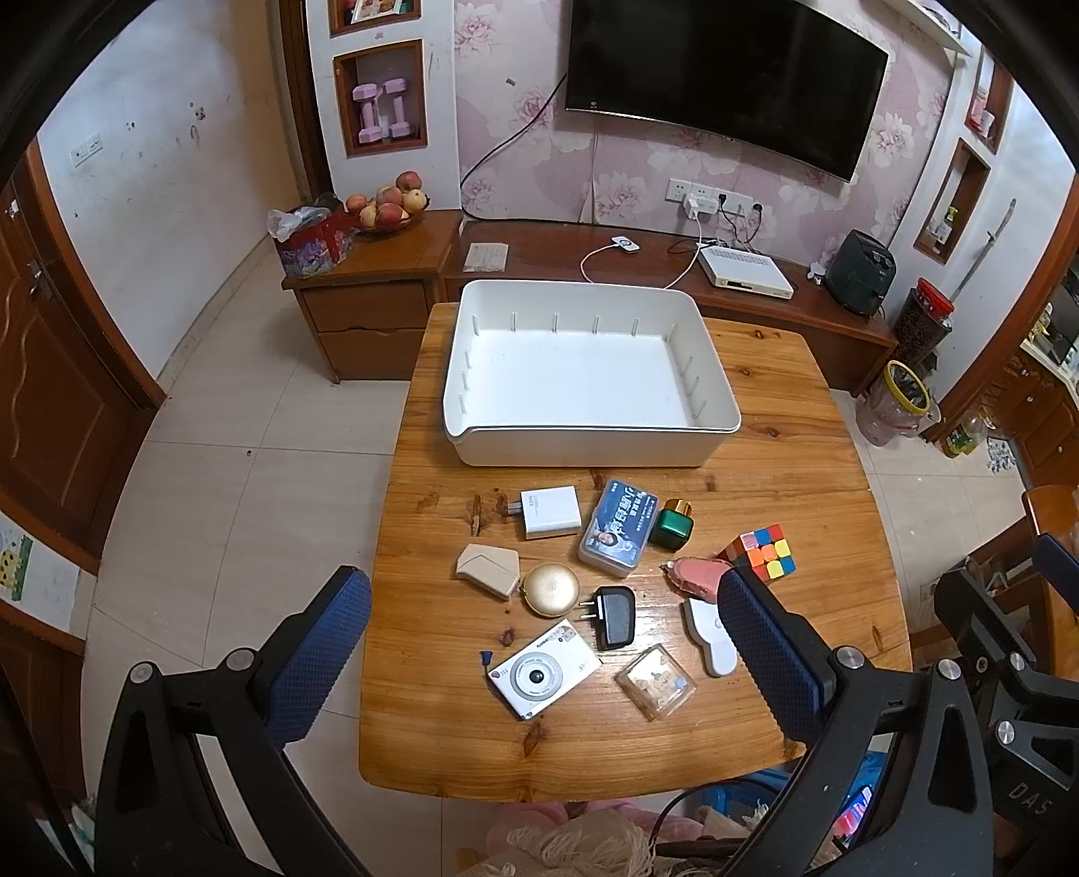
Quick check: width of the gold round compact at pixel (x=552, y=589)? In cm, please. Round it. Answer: 5 centimetres
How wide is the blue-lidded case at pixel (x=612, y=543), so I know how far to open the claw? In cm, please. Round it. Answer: 6 centimetres
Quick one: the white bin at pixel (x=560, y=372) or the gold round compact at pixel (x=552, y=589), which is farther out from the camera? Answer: The white bin
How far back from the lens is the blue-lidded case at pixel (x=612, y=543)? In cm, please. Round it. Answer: 37 centimetres
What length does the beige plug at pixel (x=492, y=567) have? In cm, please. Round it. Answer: 6 centimetres
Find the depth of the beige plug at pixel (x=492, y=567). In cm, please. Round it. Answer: 37 centimetres
